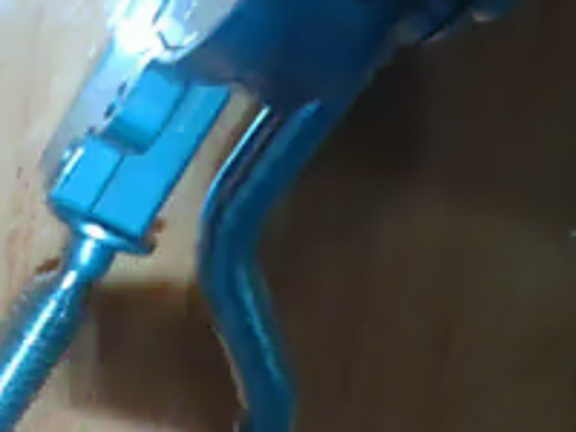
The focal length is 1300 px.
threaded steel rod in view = yes
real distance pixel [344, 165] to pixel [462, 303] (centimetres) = 4
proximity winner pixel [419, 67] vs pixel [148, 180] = pixel [148, 180]
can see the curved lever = yes
